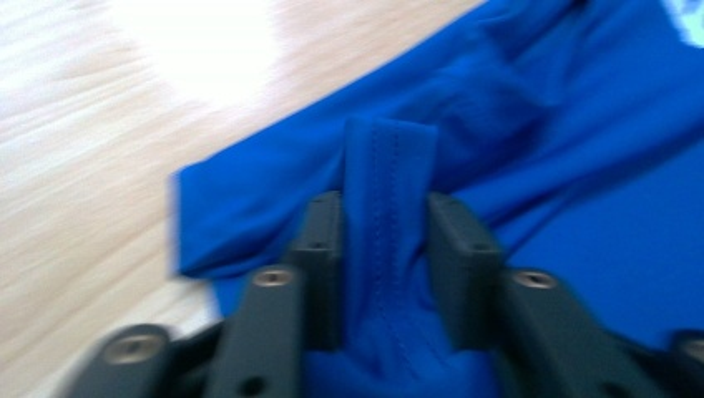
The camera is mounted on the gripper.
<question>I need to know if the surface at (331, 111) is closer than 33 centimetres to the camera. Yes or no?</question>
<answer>yes</answer>
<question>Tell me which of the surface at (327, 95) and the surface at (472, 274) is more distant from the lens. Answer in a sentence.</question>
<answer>Of the pair the surface at (327, 95) and the surface at (472, 274), the one farther out is the surface at (327, 95).</answer>
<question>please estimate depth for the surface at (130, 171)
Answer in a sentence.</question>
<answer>The surface at (130, 171) lies at roughly 14.1 centimetres from the camera.</answer>
